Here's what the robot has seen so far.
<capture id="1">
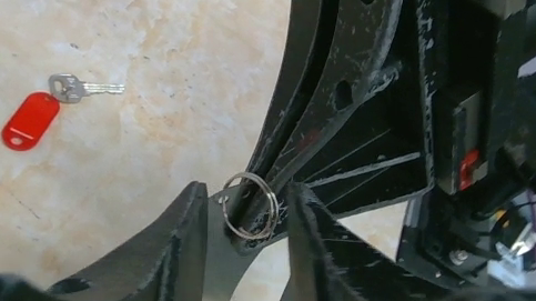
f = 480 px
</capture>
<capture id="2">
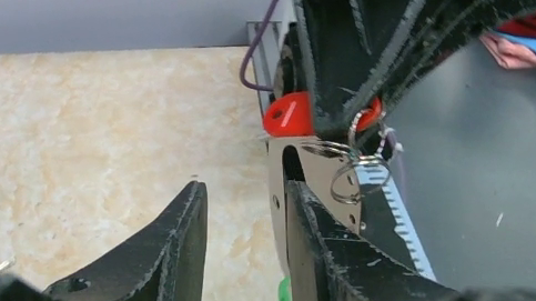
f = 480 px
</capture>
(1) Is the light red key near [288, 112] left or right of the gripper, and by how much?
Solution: Right: 1.6 centimetres.
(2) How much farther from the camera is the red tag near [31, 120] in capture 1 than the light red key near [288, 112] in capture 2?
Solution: 11.9 centimetres.
